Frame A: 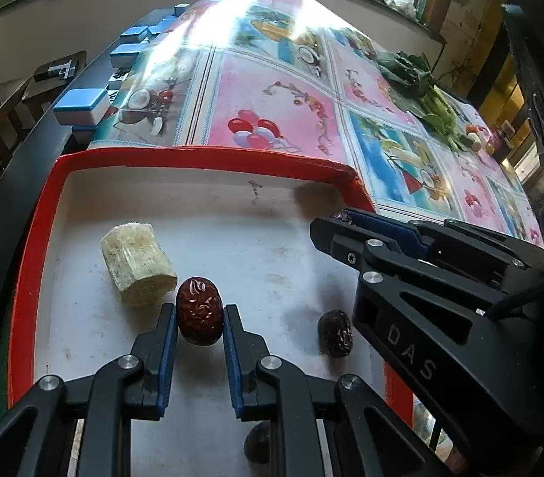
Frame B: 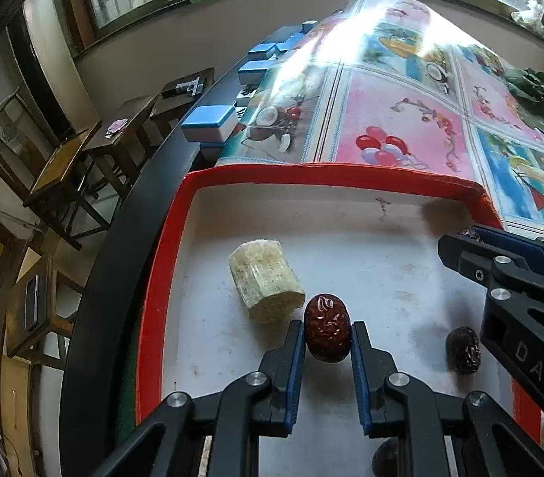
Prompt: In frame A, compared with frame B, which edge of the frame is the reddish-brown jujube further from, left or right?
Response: Right

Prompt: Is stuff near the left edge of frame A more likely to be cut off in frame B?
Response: No

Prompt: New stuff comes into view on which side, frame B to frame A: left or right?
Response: Right

